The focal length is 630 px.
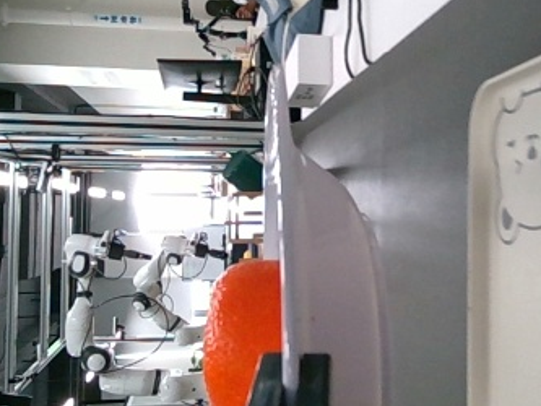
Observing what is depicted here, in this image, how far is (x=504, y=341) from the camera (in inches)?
16.07

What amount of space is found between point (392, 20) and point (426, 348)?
39.4cm

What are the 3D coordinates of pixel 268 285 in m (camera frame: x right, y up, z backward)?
(0.000, -0.028, -0.219)

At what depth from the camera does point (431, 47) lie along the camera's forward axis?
57.2 centimetres

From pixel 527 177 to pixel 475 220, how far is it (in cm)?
6.8

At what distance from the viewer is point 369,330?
177mm

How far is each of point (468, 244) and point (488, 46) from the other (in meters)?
0.15

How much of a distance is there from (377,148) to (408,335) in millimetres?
243

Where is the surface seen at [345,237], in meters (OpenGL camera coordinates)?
(0.023, -0.010, -0.190)

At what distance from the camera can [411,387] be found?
612 mm

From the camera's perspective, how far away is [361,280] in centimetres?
18.4

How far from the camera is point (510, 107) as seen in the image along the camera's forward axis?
0.41m

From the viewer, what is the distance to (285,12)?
124.5cm

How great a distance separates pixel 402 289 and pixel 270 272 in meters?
0.46

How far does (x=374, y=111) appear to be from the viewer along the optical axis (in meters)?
0.78

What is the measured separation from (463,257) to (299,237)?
13.47 inches

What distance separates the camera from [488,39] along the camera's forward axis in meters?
0.45

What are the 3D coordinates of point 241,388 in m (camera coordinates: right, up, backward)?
(-0.009, -0.058, -0.201)
